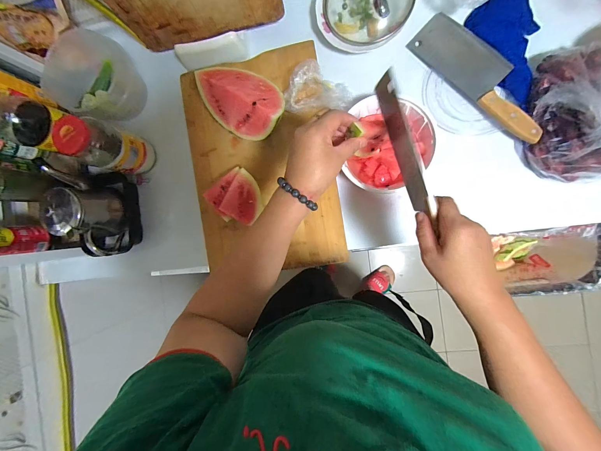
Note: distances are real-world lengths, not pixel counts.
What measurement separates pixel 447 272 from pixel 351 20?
50.9 cm

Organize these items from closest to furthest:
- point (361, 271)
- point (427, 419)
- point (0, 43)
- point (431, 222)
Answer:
point (427, 419) < point (431, 222) < point (0, 43) < point (361, 271)

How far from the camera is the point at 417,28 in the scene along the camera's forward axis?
0.50 m

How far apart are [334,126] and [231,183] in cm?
26.4

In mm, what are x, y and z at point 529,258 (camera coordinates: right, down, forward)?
(564, 81, 649)

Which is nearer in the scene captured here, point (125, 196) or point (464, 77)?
point (464, 77)

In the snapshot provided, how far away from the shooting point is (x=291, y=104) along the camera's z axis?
0.51 meters

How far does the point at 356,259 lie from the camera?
4.286 ft

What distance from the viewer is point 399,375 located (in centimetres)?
22.7

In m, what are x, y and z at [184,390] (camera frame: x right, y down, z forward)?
(-0.087, 0.124, 0.199)

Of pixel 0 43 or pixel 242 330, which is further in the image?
pixel 0 43

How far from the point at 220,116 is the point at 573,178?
0.63 m

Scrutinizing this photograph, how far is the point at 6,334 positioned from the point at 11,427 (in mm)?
203

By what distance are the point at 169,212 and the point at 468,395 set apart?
104.5 cm

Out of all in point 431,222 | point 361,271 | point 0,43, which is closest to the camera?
point 431,222

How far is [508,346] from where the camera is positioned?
0.895 ft

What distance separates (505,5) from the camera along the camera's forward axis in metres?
0.48

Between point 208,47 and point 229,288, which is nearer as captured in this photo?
point 229,288

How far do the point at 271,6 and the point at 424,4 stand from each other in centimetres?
29.3

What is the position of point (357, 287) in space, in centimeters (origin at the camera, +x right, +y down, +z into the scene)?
(28.1, 30.2, 129.0)

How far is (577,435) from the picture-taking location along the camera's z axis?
0.26 meters

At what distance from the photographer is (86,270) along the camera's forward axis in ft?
2.40

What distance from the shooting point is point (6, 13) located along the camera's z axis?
454mm
